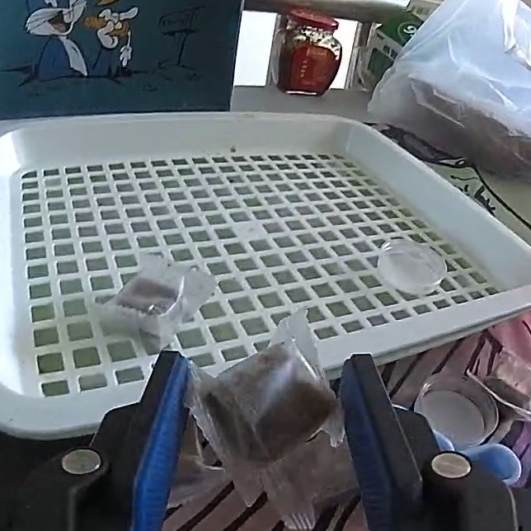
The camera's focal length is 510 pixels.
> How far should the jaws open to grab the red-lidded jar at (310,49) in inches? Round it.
The red-lidded jar at (310,49) is roughly 3 inches across.
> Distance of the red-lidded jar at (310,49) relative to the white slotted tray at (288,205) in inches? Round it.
Going straight from the white slotted tray at (288,205) to the red-lidded jar at (310,49) covers 12 inches.
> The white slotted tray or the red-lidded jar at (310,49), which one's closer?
Of the white slotted tray and the red-lidded jar at (310,49), the one nearer the lens is the white slotted tray.
